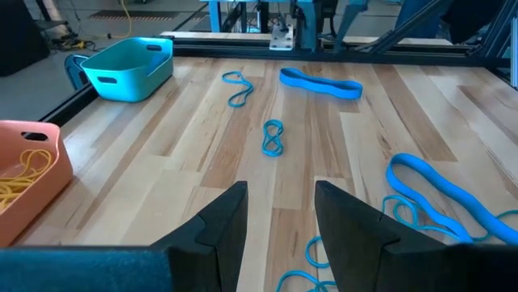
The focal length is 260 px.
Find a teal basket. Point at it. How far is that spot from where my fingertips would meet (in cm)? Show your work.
Where the fingertips would meet: at (285, 194), depth ≈ 11.0 cm
Teal basket: at (137, 76), depth ≈ 40.1 cm
Ahead = object depth - fingertip depth = 40.1 - 11.0 = 29.1 cm
Right of the fingertips ≈ -19.9 cm
Down from the fingertips ≈ -12.9 cm
Total distance = √(ahead² + right² + down²) = √(29.1² + (-19.9)² + (-12.9)²) = 37.5 cm
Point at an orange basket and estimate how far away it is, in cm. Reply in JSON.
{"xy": [24, 208], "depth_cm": 23.7}
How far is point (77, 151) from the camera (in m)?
0.336
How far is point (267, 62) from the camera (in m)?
0.556
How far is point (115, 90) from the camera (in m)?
0.411
